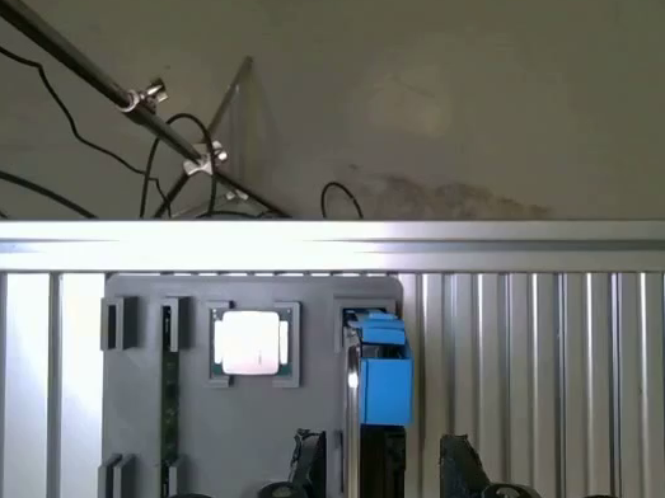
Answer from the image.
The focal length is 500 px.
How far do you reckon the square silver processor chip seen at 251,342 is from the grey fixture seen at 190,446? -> Best guess: 8.7 cm.
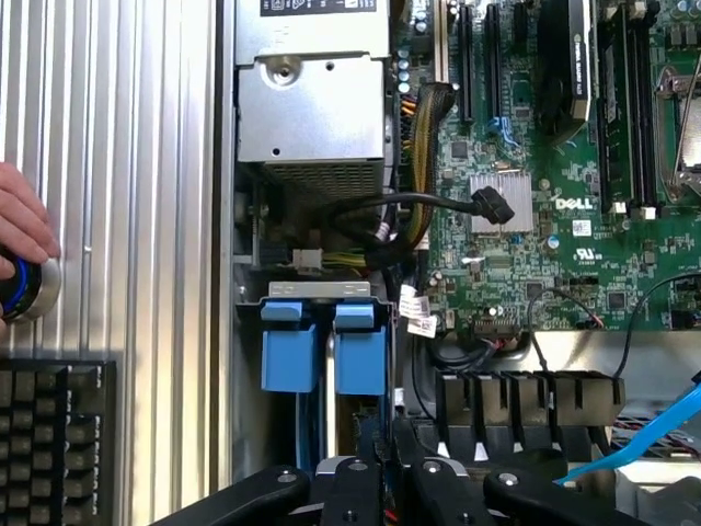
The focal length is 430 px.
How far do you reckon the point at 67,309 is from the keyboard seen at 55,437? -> Best guess: 10.3 cm.
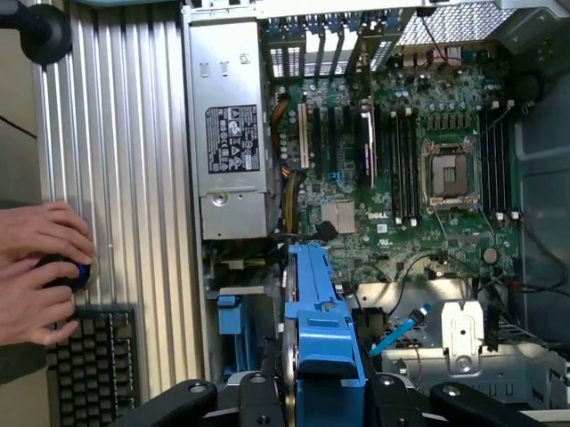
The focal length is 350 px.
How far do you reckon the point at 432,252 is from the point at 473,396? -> Best guess: 42.2 cm.
